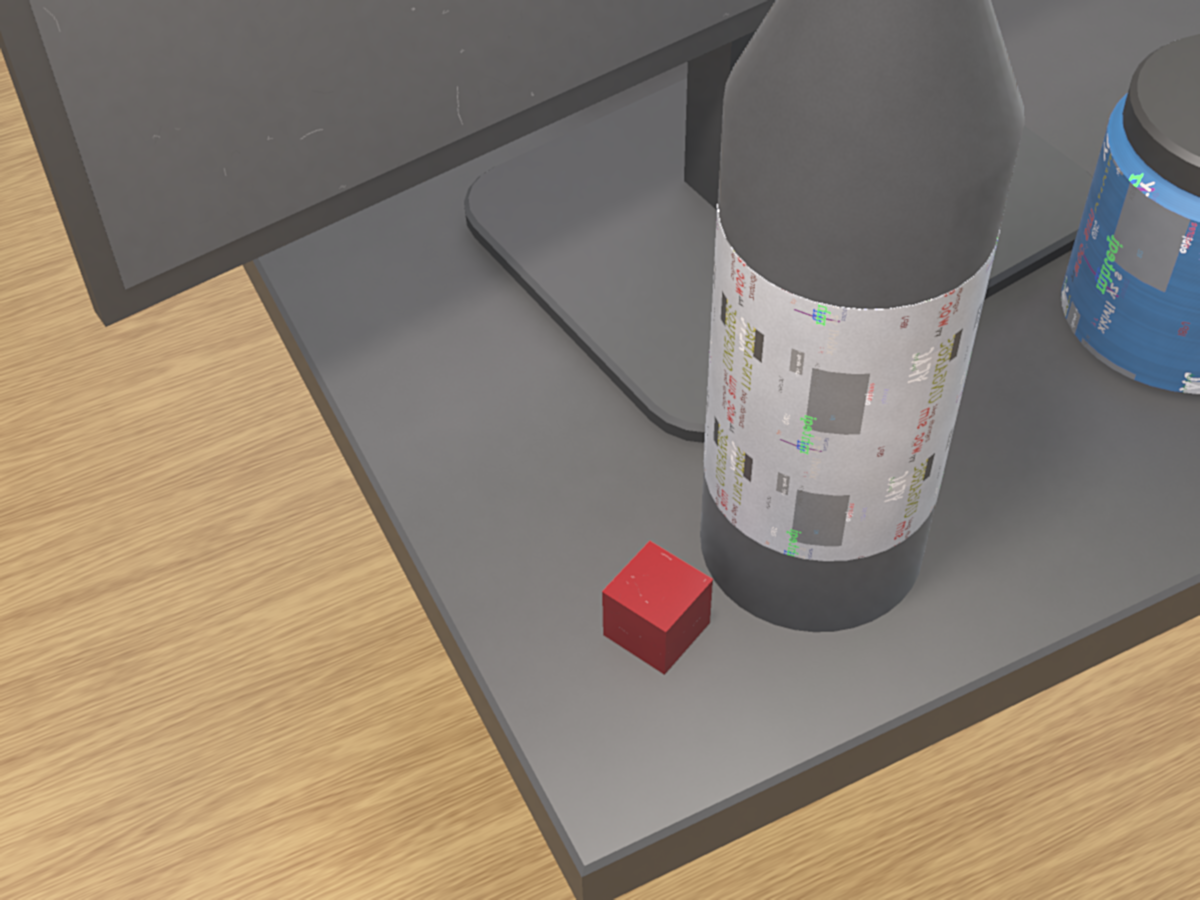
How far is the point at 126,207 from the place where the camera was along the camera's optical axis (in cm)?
46.3

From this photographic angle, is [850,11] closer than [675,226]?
Yes

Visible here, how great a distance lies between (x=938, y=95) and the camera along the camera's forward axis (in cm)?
38.3

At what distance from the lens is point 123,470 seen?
1.534 m

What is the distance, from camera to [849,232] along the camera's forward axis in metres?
0.402

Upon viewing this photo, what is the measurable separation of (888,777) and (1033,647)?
81.7 centimetres

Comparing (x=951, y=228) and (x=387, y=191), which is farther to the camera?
(x=387, y=191)

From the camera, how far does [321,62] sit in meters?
0.471

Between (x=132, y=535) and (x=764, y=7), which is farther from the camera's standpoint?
(x=132, y=535)

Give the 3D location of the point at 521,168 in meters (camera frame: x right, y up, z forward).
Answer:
(-0.032, 0.115, 0.670)

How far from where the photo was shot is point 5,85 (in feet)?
6.252

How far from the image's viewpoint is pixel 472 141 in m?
0.529

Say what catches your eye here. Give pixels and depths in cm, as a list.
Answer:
- cube (657, 607): 51.3 cm

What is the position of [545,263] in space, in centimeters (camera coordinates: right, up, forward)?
(-2.1, 7.2, 63.5)

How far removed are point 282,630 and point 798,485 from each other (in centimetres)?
100.5

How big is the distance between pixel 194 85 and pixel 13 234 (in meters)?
1.396

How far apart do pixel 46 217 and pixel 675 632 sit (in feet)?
4.667

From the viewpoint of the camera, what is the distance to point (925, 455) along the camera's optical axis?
0.480 meters
